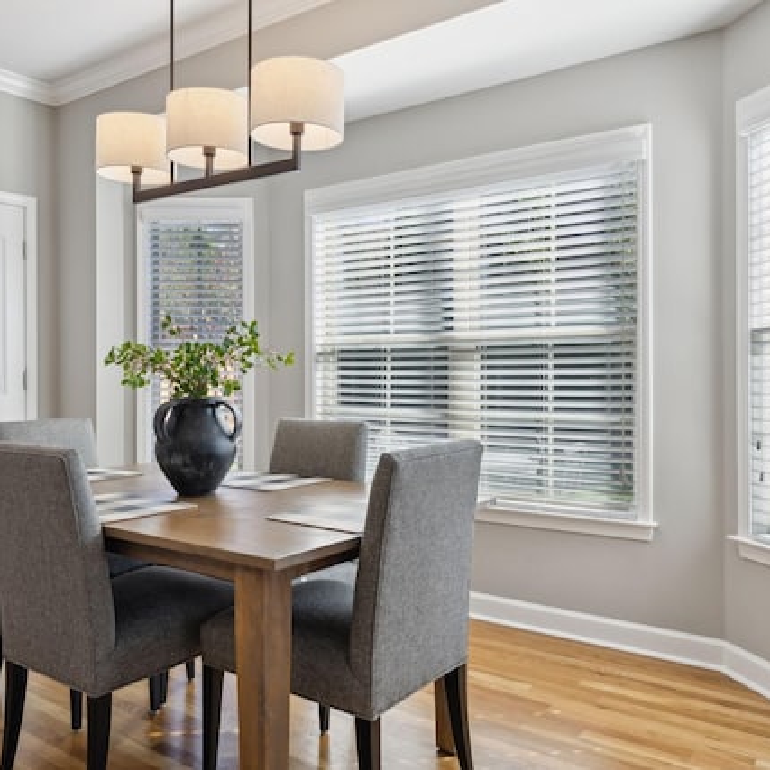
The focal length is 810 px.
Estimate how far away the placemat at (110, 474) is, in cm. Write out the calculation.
Endpoints: (87, 476), (140, 473)
Actual size ≈ 19.3 cm
Apparent size = √((140 − 87)² + (476 − 473)²) = 53 px
Distance from the camera = focal length × actual size ÷ apparent size = 810 × 19.3 ÷ 53 = 295.0 cm
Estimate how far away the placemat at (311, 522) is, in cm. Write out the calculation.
Endpoints: (267, 519), (365, 519)
Actual size ≈ 25.2 cm
Apparent size = 365 − 267 = 98 px
Distance from the camera = focal length × actual size ÷ apparent size = 810 × 25.2 ÷ 98 = 208.3 cm
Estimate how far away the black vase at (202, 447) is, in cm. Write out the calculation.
Endpoints: (197, 397), (197, 497)
Actual size ≈ 30.2 cm
Apparent size = 497 − 397 = 100 px
Distance from the camera = focal length × actual size ÷ apparent size = 810 × 30.2 ÷ 100 = 244.6 cm
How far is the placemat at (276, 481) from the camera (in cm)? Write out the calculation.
Endpoints: (223, 481), (330, 480)
Actual size ≈ 36.5 cm
Apparent size = √((330 − 223)² + (481 − 480)²) = 107 px
Distance from the camera = focal length × actual size ÷ apparent size = 810 × 36.5 ÷ 107 = 276.3 cm
